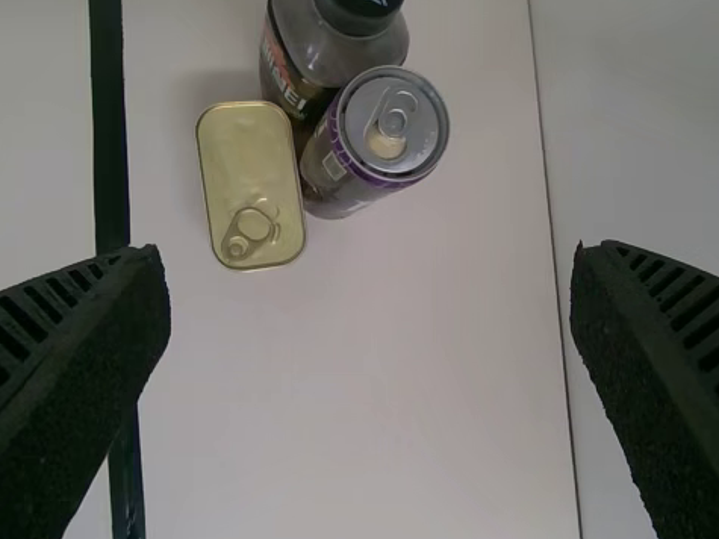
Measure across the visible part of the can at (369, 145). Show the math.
Real span ≈ 5.1 cm
Opposite edges: (343, 90), (392, 191)
Span in pixels = √((392 - 343)² + (191 - 90)²) = 112 px
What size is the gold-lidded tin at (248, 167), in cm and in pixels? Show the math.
Real span ≈ 9.9 cm
Opposite edges: (239, 102), (262, 267)
Span in pixels = √((262 - 239)² + (267 - 102)²) = 167 px
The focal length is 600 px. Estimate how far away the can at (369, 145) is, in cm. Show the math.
Depth = focal length × real span / span in pixels = 600 × 5.1 / 112 = 27.3 cm
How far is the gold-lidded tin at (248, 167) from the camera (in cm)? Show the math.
Depth = focal length × real span / span in pixels = 600 × 9.9 / 167 = 35.6 cm
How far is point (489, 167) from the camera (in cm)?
45.8
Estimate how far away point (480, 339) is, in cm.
43.8
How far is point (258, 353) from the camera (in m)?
0.39
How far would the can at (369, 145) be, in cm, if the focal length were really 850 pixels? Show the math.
Depth = focal length × real span / span in pixels = 850 × 5.1 / 112 = 38.7 cm
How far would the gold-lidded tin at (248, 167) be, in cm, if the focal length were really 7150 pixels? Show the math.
Depth = focal length × real span / span in pixels = 7150 × 9.9 / 167 = 423.9 cm
